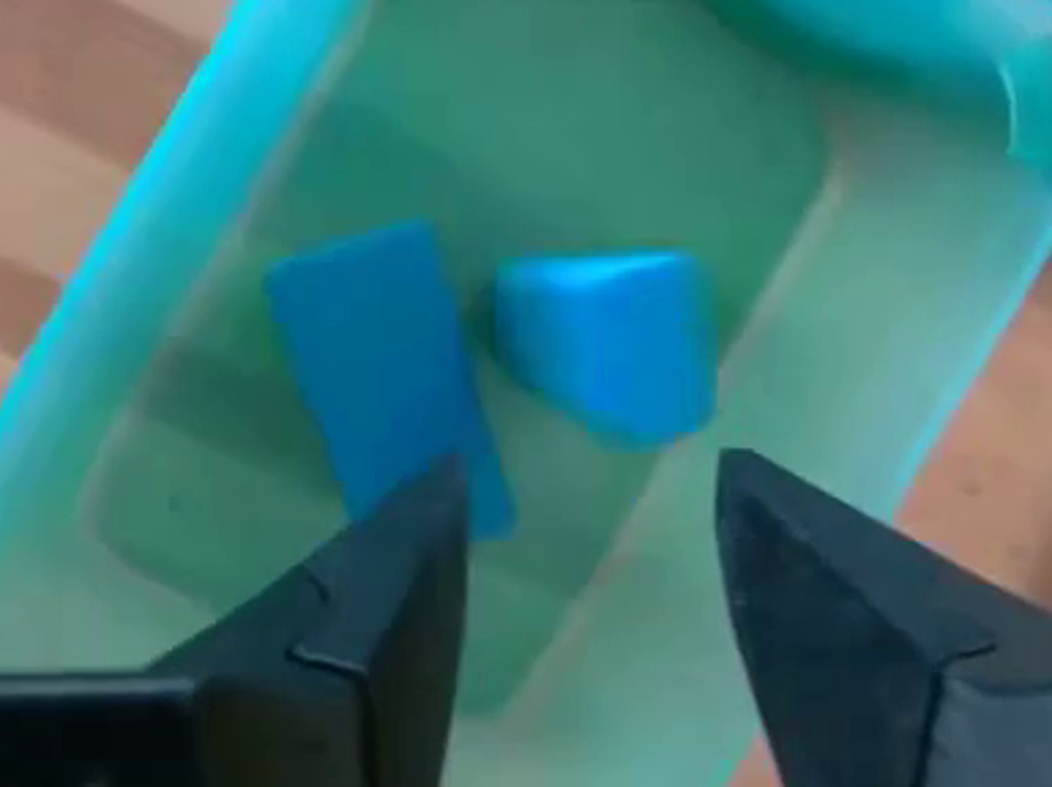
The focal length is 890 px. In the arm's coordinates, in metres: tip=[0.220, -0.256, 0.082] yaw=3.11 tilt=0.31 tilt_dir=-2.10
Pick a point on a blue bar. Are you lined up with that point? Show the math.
Blue bar: at (392, 389)
Where the gripper would land: (498, 383)
Offset right in the image ≈ -0.024 m
Offset up in the image ≈ 0.004 m
Image right, in the arm's axes = (cos(yaw), sin(yaw)) = (cos(3.11), sin(3.11)) = (-1.000, 0.032)
Image up, in the arm's axes = (-sin(yaw), cos(yaw)) = (-0.032, -1.000)
Move = offset right × image right + offset up × image up = -0.024 × (-1.000, 0.032) + 0.004 × (-0.032, -1.000) = (0.024, -0.005) m
Goal = tip + move = (0.220, -0.256) + (0.024, -0.005) = (0.244, -0.261) m
Length of the move = √(0.024² + (-0.005)²) = 0.025 m
Lined up (within 0.02 m)? 0.025 ≥ 0.02, so no
